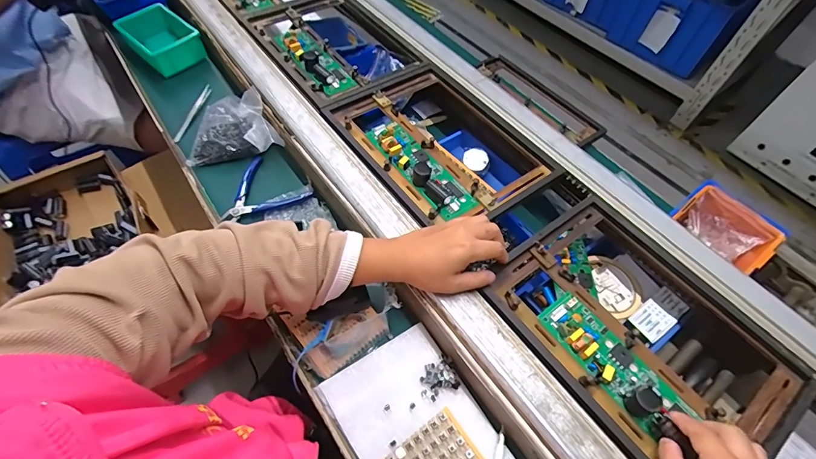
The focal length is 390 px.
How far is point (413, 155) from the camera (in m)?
0.52
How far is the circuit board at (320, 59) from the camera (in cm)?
65.8
